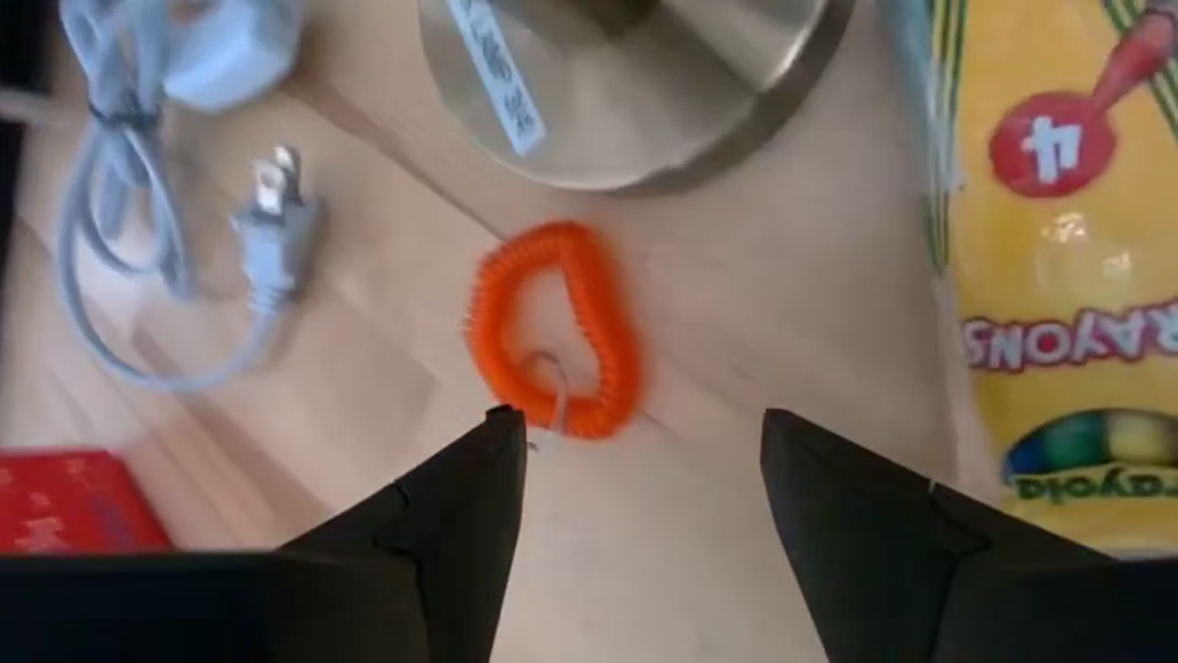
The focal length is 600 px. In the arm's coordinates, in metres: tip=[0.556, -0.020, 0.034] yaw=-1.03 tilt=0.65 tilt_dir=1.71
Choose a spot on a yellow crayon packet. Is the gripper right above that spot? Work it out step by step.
Yellow crayon packet: pixel (1050, 277)
Going straight down, the gripper lands at: (714, 410)
Gap right in the image ≈ 0.058 m
Gap up in the image ≈ 0.029 m
Image right, in the arm's axes = (cos(yaw), sin(yaw)) = (cos(-1.03), sin(-1.03)) = (0.515, -0.857)
Image up, in the arm's axes = (-sin(yaw), cos(yaw)) = (0.857, 0.515)
Move = gap right × image right + gap up × image up = 0.058 × (0.515, -0.857) + 0.029 × (0.857, 0.515) = (0.055, -0.035) m
Goal = tip + move = (0.556, -0.020) + (0.055, -0.035) = (0.611, -0.055) m
Distance to move = √(0.055² + (-0.035)²) = 0.065 m
Lined up (within 0.02 m)? 0.065 ≥ 0.02, so no
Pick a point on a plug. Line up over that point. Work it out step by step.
Plug: pixel (278, 242)
Going straight down, the gripper lands at: (714, 410)
Gap right in the image ≈ -0.126 m
Gap up in the image ≈ 0.039 m
Image right, in the arm's axes = (cos(yaw), sin(yaw)) = (cos(-1.03), sin(-1.03)) = (0.515, -0.857)
Image up, in the arm's axes = (-sin(yaw), cos(yaw)) = (0.857, 0.515)
Move = gap right × image right + gap up × image up = -0.126 × (0.515, -0.857) + 0.039 × (0.857, 0.515) = (-0.031, 0.128) m
Goal = tip + move = (0.556, -0.020) + (-0.031, 0.128) = (0.525, 0.108) m
Distance to move = √((-0.031)² + 0.128²) = 0.132 m
Lined up already (within 0.02 m)? 0.132 ≥ 0.02, so no
